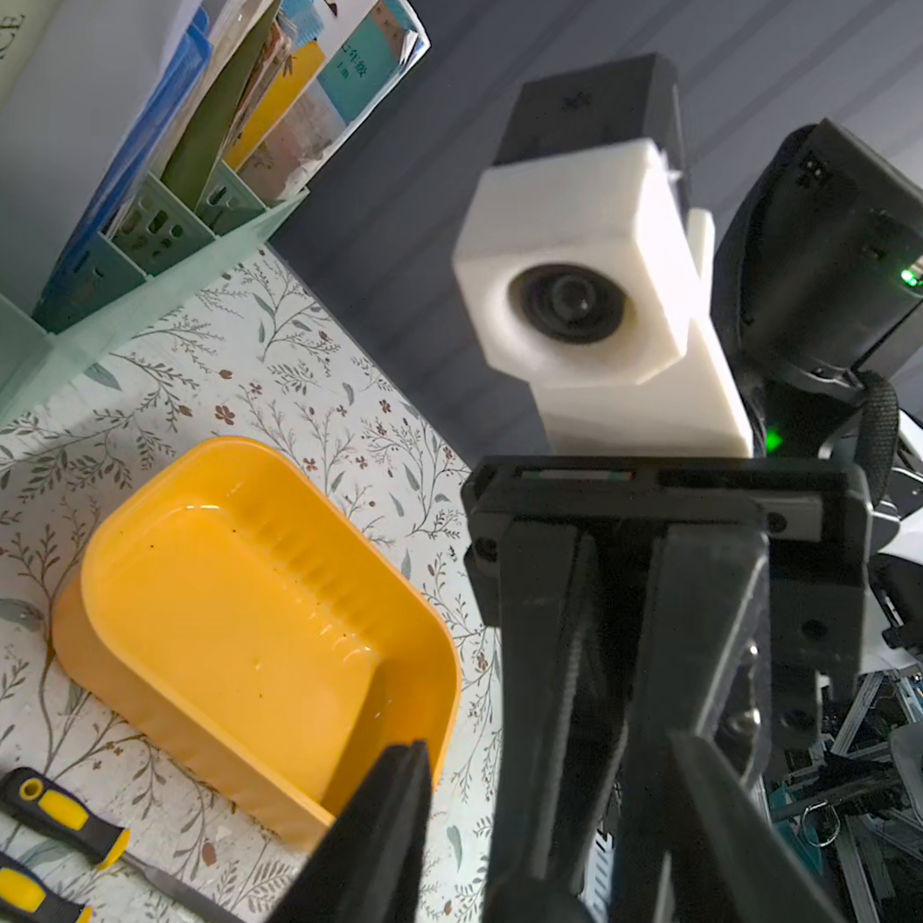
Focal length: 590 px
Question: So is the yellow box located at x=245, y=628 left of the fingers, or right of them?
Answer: left

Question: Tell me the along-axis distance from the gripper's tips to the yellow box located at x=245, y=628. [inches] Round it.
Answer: approx. 9 inches

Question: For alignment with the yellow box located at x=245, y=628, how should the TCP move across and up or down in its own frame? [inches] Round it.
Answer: left by 7 inches / down by 7 inches

